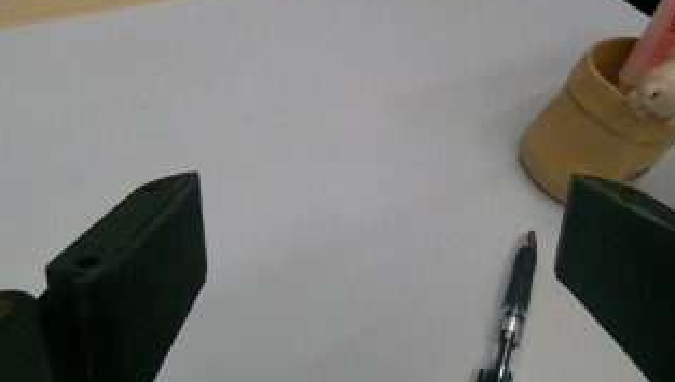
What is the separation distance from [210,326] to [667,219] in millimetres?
184

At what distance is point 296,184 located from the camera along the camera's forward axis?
0.267 m

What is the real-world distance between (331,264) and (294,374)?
5.8 cm

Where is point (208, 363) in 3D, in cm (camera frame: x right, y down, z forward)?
(-5.6, 7.4, 20.1)

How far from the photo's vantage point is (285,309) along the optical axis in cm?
22.1

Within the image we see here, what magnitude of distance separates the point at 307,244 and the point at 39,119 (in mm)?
170

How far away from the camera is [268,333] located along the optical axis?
0.213 meters

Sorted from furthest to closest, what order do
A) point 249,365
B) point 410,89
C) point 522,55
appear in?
1. point 522,55
2. point 410,89
3. point 249,365

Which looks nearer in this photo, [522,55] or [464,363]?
[464,363]

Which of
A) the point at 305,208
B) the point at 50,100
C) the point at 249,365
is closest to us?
the point at 249,365

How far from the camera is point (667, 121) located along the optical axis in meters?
0.227

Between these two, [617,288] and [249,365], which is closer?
[617,288]

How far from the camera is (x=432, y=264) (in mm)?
248

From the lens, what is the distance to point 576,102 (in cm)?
25.4

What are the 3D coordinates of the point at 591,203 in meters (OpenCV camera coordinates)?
(0.051, 0.003, 0.092)

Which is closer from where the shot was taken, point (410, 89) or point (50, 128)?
point (50, 128)

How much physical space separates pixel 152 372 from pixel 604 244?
3.41 inches

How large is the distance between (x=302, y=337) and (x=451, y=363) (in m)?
0.071

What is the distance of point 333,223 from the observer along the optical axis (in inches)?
10.04

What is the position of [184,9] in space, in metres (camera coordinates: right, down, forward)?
(-0.114, -0.135, 0.351)

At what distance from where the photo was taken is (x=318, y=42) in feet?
1.154

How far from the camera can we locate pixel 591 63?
0.246m

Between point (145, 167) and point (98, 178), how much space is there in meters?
0.024
